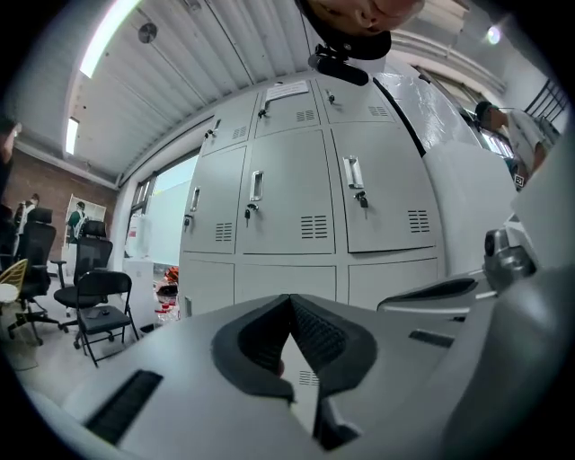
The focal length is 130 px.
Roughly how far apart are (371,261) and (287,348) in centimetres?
31.9

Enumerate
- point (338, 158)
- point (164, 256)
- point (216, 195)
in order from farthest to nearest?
point (164, 256)
point (216, 195)
point (338, 158)

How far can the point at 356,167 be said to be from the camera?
33.6 cm

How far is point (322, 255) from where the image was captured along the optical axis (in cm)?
32.7

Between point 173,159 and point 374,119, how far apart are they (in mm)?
2895

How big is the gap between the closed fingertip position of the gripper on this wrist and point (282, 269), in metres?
0.242

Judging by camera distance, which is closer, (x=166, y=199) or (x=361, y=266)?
(x=361, y=266)

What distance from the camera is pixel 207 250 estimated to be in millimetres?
417

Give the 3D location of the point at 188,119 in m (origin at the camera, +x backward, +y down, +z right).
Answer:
(-1.336, -1.544, -1.401)

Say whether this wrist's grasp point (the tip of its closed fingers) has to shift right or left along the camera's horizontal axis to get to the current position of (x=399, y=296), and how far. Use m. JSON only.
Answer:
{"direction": "right", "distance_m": 0.102}

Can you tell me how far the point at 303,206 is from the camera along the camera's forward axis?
0.362m

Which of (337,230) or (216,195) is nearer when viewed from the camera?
(337,230)

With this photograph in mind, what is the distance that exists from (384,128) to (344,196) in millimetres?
317

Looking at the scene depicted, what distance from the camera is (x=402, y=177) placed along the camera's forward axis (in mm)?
299

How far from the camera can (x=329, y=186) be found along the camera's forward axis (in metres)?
0.353

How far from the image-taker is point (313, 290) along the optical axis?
0.316 m

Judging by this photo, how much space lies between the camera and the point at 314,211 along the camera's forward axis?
35.1cm

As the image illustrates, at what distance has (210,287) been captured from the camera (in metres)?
0.390

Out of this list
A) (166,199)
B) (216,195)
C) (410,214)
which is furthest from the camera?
(166,199)

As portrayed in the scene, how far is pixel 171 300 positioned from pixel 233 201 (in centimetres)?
136.5

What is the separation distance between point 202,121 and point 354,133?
2.047m

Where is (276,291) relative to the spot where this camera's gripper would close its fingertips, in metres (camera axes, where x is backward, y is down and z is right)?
(-0.228, 0.111, -0.038)

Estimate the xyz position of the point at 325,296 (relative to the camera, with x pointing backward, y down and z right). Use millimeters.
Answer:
(-306, 164, 93)

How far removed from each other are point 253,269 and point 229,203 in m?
0.229

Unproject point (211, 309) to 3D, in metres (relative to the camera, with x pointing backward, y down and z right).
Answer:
(-0.377, 0.267, -0.252)

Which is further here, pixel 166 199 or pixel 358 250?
pixel 166 199

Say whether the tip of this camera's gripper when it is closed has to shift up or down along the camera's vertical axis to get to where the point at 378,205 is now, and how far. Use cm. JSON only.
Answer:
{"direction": "up", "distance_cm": 11.4}
